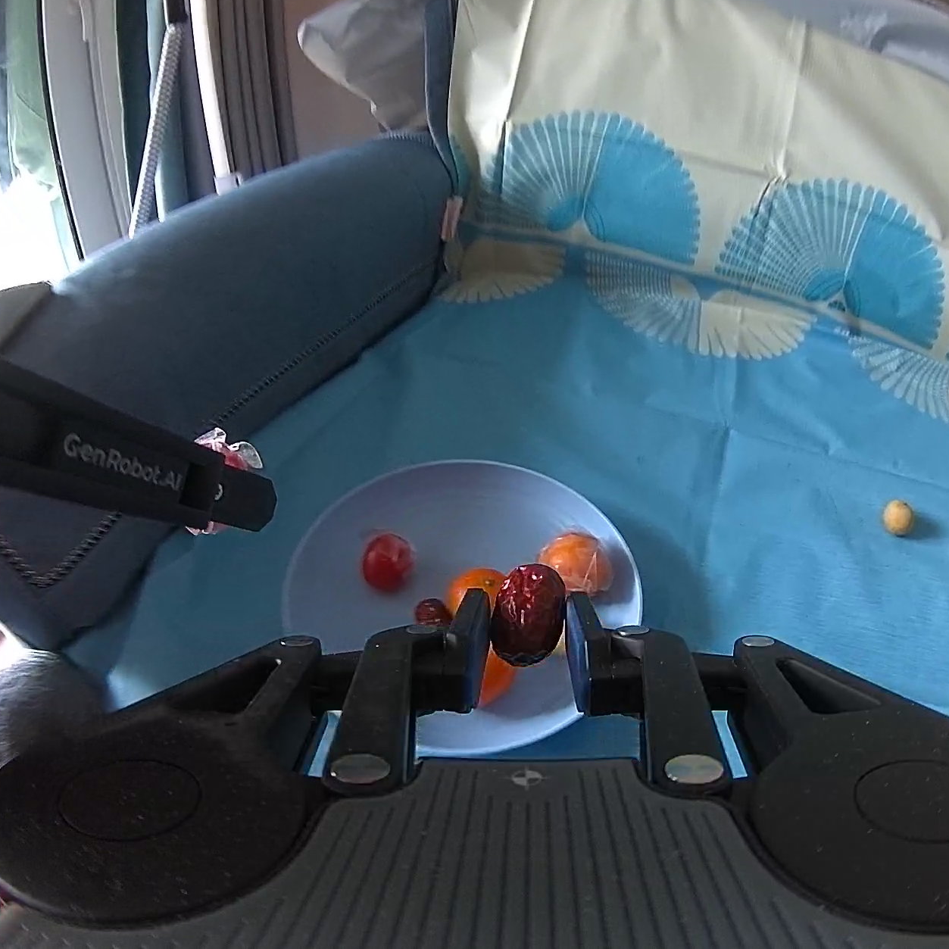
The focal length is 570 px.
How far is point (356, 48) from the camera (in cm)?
56.2
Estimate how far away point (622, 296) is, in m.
0.612
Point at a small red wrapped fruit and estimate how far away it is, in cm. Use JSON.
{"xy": [386, 562], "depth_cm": 31.4}
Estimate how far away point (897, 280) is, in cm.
50.8
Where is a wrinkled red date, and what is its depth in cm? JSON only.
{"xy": [528, 612], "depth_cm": 12.5}
